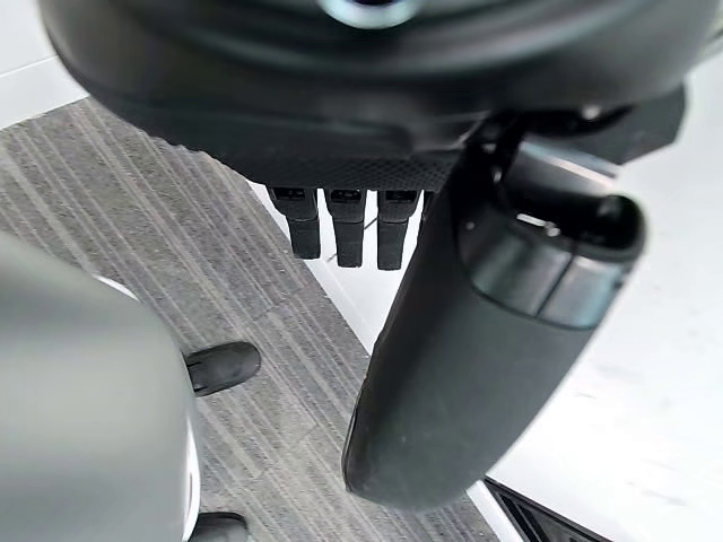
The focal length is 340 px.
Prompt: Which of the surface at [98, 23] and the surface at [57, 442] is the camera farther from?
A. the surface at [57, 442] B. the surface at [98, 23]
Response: A

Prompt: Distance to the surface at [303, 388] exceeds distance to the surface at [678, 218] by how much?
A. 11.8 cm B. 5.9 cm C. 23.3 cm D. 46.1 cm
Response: D

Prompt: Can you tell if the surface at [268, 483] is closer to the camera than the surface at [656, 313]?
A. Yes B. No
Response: B

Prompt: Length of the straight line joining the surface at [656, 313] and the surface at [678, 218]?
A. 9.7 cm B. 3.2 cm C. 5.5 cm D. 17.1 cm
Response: C

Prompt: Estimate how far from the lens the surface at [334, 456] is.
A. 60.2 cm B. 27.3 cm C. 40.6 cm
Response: A

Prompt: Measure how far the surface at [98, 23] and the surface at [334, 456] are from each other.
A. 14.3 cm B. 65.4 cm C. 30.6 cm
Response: B

